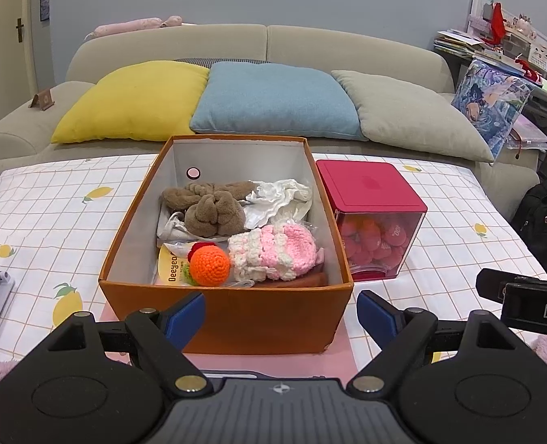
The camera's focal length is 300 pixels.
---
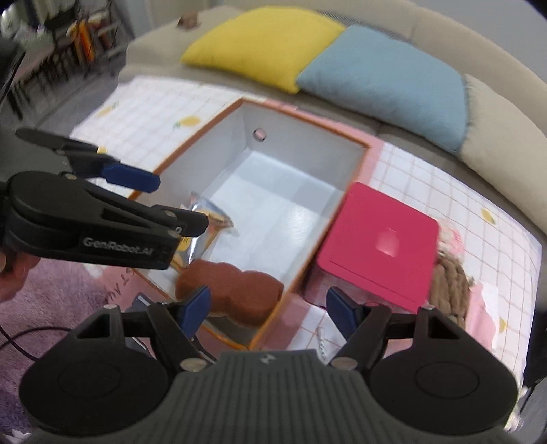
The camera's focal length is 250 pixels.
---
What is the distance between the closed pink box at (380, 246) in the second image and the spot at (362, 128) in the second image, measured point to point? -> 413 mm.
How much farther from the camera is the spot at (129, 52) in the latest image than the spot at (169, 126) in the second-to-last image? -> 109 mm.
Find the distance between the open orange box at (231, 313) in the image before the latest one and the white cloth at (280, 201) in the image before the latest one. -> 187 mm.
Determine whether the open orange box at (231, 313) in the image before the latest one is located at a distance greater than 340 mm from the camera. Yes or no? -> No.
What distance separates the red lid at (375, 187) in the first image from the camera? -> 354 mm.
